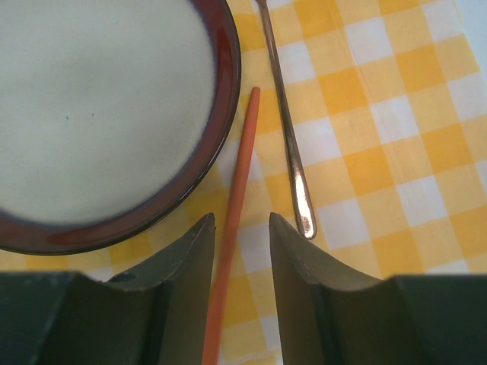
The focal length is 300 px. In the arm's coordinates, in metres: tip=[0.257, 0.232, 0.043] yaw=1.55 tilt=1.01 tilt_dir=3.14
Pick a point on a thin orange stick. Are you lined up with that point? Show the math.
Thin orange stick: at (237, 220)
Spot straight below the gripper: (243, 221)
Gap right in the image ≈ -0.003 m
Gap up in the image ≈ 0.001 m
Image right, in the arm's axes = (cos(yaw), sin(yaw)) = (cos(1.55), sin(1.55)) = (0.021, 1.000)
Image up, in the arm's axes = (-sin(yaw), cos(yaw)) = (-1.000, 0.021)
Move = gap right * image right + gap up * image up = -0.003 * (0.021, 1.000) + 0.001 * (-1.000, 0.021) = (-0.001, -0.003) m
Target = tip + move = (0.257, 0.232) + (-0.001, -0.003) = (0.256, 0.229) m
Length of the move = sqrt((-0.001)^2 + (-0.003)^2) = 0.003 m
Lined up (within 0.02 m)? 0.003 < 0.02, so yes
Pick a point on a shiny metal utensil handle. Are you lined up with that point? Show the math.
Shiny metal utensil handle: at (289, 144)
Spot straight below the gripper: (243, 221)
Gap right in the image ≈ 0.028 m
Gap up in the image ≈ 0.046 m
Image right, in the arm's axes = (cos(yaw), sin(yaw)) = (cos(1.55), sin(1.55)) = (0.021, 1.000)
Image up, in the arm's axes = (-sin(yaw), cos(yaw)) = (-1.000, 0.021)
Move = gap right * image right + gap up * image up = 0.028 * (0.021, 1.000) + 0.046 * (-1.000, 0.021) = (-0.045, 0.029) m
Target = tip + move = (0.257, 0.232) + (-0.045, 0.029) = (0.212, 0.261) m
Length of the move = sqrt((-0.045)^2 + 0.029^2) = 0.054 m
Lined up (within 0.02 m)? 0.054 >= 0.02, so no
